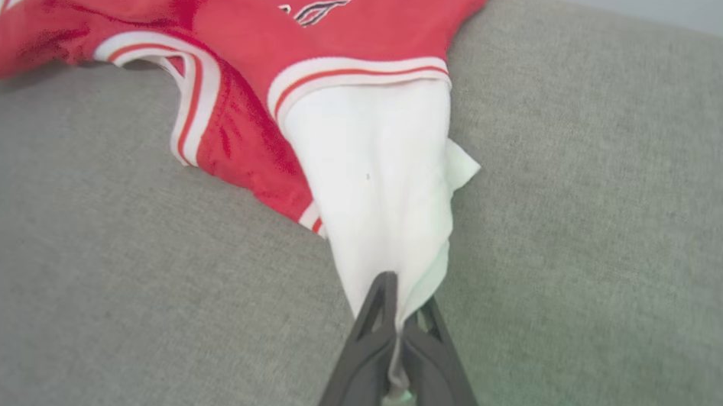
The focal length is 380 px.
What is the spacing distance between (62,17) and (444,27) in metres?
0.223

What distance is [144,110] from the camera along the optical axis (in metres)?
0.241

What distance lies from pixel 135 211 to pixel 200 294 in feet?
0.211

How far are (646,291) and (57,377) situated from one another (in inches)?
10.66

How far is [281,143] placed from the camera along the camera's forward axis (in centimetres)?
18.5

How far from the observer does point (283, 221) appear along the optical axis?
188 mm

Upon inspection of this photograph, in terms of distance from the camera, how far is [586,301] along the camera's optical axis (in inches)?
5.79

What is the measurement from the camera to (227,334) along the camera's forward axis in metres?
0.172

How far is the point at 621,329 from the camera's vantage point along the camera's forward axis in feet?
0.460

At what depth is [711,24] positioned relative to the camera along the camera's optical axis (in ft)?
1.078

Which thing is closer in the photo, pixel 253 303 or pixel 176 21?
pixel 253 303

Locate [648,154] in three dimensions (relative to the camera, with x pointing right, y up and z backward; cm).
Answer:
(13.9, 2.4, -17.1)

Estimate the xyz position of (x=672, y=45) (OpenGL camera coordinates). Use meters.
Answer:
(0.181, 0.093, -0.206)

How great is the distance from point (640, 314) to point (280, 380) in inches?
5.92

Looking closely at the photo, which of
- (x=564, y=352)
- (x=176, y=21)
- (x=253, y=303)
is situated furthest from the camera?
(x=176, y=21)

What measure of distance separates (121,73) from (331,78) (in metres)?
0.185

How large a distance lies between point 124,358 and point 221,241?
0.068 metres

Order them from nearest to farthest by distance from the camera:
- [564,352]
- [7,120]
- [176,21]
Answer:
[564,352] < [176,21] < [7,120]

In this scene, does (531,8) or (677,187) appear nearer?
(677,187)

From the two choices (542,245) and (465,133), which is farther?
(465,133)

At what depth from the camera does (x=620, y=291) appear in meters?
0.146

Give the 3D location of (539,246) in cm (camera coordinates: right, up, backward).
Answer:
(7.8, -1.9, -16.0)

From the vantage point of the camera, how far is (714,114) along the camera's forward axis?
0.177m
